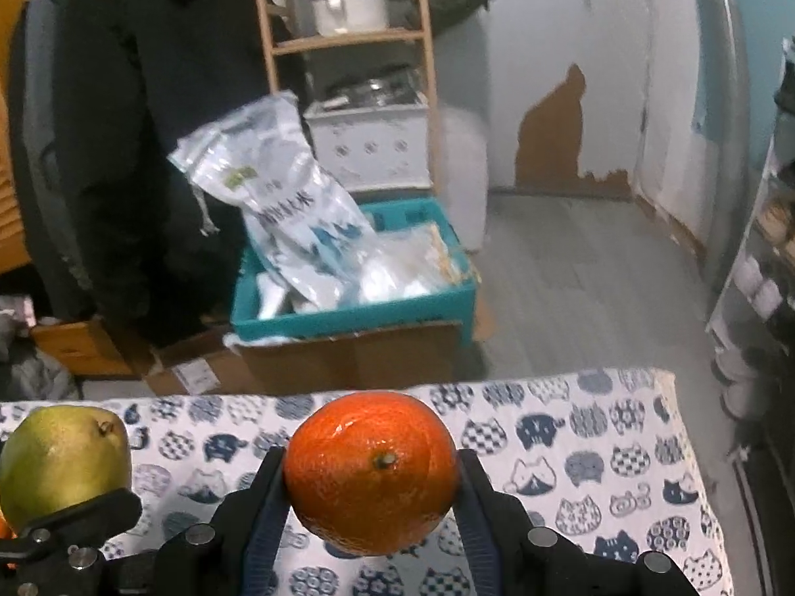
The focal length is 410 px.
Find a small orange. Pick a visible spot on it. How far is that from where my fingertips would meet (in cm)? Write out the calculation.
Where the fingertips would meet: pixel (373, 470), depth ~ 12.9 cm
Small orange: pixel (371, 465), depth ~ 9.1 cm
Forward = object depth - fingertip depth = 9.1 - 12.9 = -3.8 cm
Right of the fingertips ~ -0.1 cm
Down from the fingertips ~ -1.2 cm
Straight-line distance = sqrt(forward**2 + right**2 + down**2) = sqrt((-3.8)**2 + (-0.1)**2 + (-1.2)**2) = 4.0 cm
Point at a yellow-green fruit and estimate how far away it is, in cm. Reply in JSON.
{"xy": [67, 453], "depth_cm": 11.7}
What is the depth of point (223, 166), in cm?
50.1
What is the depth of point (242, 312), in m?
0.578
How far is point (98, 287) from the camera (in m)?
0.589
